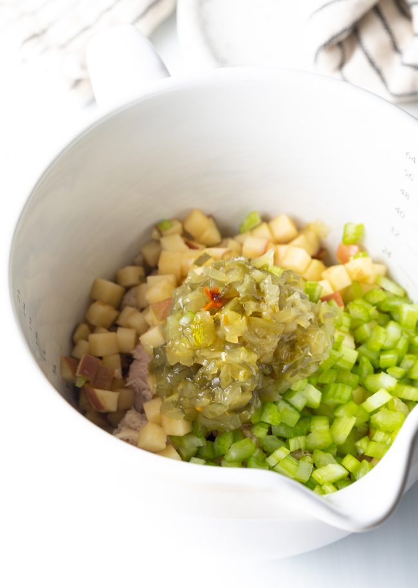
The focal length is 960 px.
To pick up the green celery piece at pixel [329, 473], how wide is it across, in centimeters? -> 0.7
Quick one: depth of the measuring cup handle, in centimeters? -> 35.8
I'd like to know the width of the diced apple cube at pixel [107, 292]. Measure in centimeters. -> 0.9
If you stretched a string from the green celery piece at pixel [329, 473] straight to the diced apple cube at pixel [107, 292], how long would it be, in centimeters? -> 11.9
Set the gripper width for the measuring cup handle: how wide is it, in centimeters? -> 3.1
